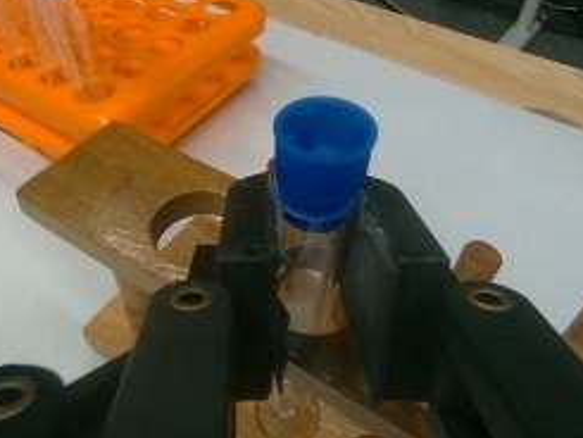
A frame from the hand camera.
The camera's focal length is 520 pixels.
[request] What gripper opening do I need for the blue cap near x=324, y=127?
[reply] 0.5 in.
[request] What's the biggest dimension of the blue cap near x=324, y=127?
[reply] 0.8 in.
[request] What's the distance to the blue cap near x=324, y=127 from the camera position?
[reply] 2.8 in.
